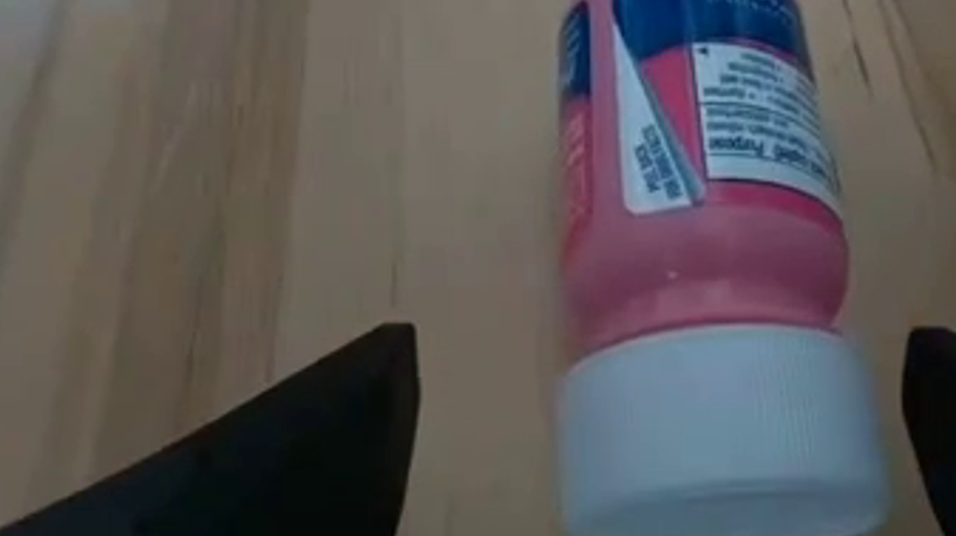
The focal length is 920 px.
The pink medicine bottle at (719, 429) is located 1.7 cm from the end effector's fingertips.
